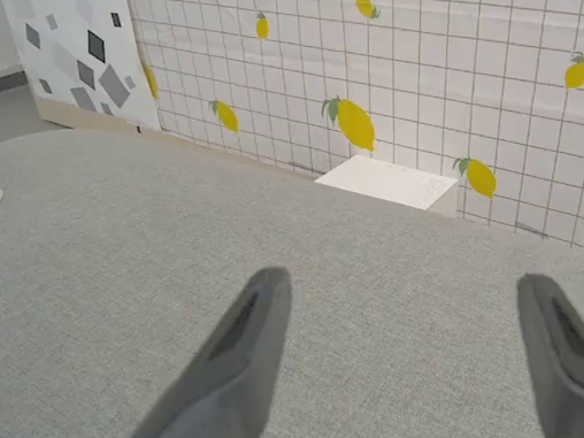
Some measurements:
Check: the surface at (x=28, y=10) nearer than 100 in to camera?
yes
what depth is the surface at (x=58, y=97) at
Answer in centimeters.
It's about 171.2 cm away.
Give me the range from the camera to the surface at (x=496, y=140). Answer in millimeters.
The camera is 901 mm from the surface at (x=496, y=140).
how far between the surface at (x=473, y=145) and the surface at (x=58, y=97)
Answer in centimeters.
They're about 125.2 cm apart.
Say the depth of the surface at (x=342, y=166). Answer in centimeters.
The depth is 107.2 cm.
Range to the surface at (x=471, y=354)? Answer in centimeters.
That's 29.7 cm.
